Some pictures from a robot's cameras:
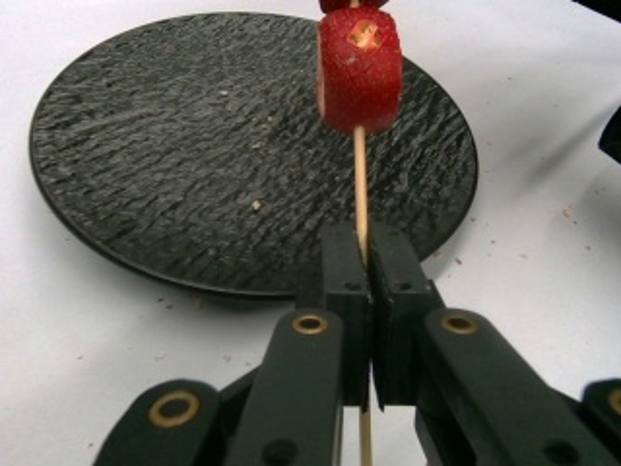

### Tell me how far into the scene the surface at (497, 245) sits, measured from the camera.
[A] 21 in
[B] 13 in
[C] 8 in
C

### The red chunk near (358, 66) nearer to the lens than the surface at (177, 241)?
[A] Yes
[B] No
A

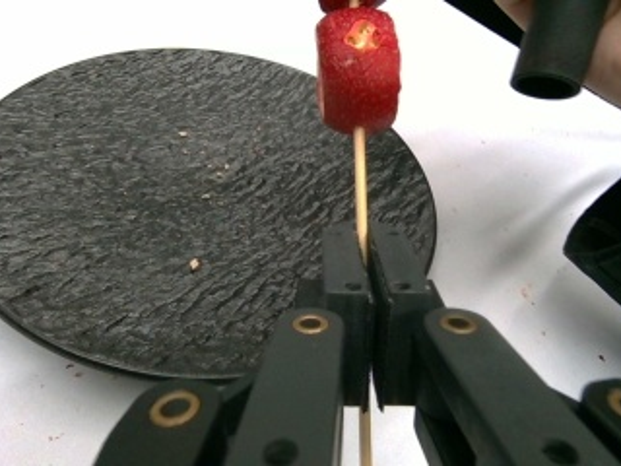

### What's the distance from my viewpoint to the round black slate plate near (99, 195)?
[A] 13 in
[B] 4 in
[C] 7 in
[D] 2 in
C

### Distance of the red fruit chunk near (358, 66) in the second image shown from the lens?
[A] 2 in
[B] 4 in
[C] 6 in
B

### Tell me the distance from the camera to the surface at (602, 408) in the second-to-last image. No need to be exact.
2 in

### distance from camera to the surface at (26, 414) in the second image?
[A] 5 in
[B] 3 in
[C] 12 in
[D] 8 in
A

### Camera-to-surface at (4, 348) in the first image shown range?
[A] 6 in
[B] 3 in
A

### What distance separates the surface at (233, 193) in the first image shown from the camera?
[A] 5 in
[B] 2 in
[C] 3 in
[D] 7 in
D

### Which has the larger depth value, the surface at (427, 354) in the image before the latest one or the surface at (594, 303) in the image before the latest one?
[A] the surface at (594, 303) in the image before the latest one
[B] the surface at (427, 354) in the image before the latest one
A

